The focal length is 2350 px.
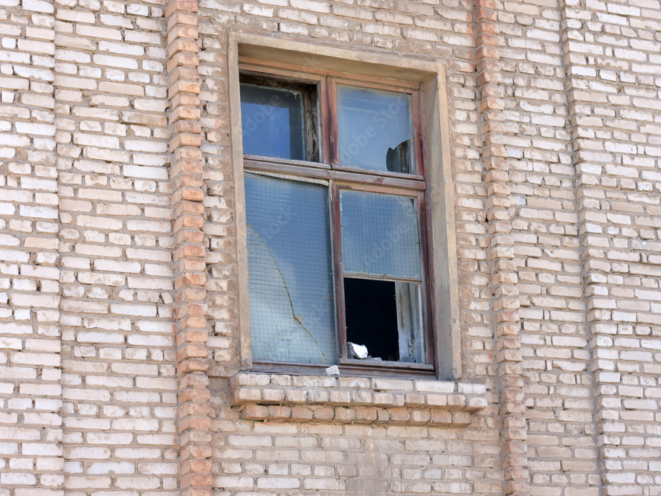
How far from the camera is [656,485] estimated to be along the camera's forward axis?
44.7ft

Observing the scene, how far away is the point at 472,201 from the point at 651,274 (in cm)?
129

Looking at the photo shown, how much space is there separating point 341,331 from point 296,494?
1.40 m

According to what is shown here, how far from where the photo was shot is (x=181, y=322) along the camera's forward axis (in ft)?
39.6

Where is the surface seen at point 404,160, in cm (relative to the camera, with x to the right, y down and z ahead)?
(45, -53, 1432)

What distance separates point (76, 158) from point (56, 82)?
43 cm

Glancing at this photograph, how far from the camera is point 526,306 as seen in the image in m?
13.8

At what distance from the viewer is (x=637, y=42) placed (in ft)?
50.2

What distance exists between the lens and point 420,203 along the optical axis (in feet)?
46.4

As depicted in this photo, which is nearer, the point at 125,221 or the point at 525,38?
the point at 125,221

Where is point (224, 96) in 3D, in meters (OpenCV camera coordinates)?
(-0.59, -0.85, 13.11)

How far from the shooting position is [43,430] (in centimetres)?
1116

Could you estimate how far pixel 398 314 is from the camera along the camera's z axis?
13752 mm

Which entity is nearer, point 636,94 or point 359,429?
point 359,429

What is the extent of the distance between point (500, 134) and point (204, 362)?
305 cm

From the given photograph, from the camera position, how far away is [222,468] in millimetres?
11865

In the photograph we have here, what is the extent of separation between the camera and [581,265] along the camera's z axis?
14.2 meters

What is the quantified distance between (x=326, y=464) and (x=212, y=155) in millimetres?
1837

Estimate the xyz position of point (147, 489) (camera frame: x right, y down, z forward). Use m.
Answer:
(-0.90, 1.18, 11.50)

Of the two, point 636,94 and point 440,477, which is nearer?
point 440,477

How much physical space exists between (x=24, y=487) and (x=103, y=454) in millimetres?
629
